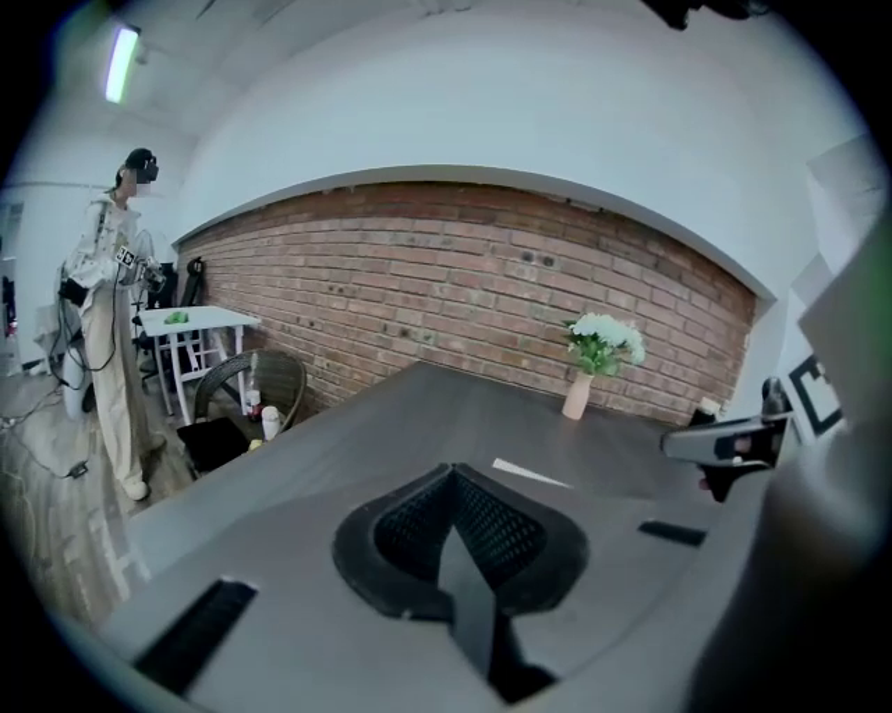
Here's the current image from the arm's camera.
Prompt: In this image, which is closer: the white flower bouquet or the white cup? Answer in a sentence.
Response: Of the white flower bouquet and the white cup, the one in front from the camera's view is the white flower bouquet.

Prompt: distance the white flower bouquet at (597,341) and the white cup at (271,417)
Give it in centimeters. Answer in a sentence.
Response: The 3D distance between the white flower bouquet at (597,341) and the white cup at (271,417) comes to 109.0cm.

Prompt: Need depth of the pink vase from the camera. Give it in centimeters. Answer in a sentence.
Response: The distance between the lens and the pink vase is 52.7cm.

